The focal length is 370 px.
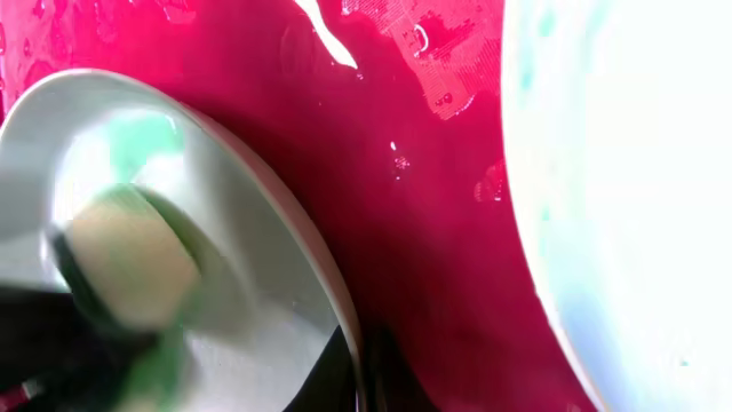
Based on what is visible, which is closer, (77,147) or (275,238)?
(275,238)

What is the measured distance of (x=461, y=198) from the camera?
81 mm

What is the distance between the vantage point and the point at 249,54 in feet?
0.33

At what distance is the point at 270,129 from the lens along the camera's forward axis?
0.10 m

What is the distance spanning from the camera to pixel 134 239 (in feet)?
0.38

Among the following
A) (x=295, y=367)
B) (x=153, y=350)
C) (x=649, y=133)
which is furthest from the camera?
(x=153, y=350)

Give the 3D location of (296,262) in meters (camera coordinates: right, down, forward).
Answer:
(-0.018, 0.016, 0.101)

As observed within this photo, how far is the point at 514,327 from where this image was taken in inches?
3.20

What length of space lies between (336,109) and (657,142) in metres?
0.06

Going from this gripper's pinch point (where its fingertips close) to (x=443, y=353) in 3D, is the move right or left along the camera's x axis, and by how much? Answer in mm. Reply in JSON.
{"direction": "right", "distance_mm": 20}

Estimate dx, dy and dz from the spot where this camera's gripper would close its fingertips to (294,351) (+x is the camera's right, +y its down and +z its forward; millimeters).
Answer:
(-20, 8, 13)

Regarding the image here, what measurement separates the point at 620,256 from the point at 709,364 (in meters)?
0.02

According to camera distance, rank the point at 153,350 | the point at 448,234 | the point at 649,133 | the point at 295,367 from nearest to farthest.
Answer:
the point at 649,133 → the point at 448,234 → the point at 295,367 → the point at 153,350

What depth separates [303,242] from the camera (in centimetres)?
9.4

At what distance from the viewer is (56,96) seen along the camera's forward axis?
12.8 cm

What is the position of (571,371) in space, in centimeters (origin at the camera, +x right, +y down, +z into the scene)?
(4.4, 3.5, 7.7)

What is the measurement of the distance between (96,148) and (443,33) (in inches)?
5.10

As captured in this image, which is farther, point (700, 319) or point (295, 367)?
point (295, 367)

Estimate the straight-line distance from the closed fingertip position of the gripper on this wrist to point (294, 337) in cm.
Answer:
2.3

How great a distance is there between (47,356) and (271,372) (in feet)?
0.20

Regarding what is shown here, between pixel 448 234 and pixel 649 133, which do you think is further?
pixel 448 234

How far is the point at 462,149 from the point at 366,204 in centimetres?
2.7

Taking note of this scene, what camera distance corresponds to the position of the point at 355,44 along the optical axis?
0.09m

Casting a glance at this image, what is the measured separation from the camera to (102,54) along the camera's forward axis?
0.13 m

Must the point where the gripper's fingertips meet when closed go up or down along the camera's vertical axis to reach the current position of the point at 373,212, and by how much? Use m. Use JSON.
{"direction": "up", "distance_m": 0.033}

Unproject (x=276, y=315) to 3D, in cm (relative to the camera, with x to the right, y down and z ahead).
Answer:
(-2.5, 3.3, 10.9)

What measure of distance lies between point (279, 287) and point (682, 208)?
9.2 cm
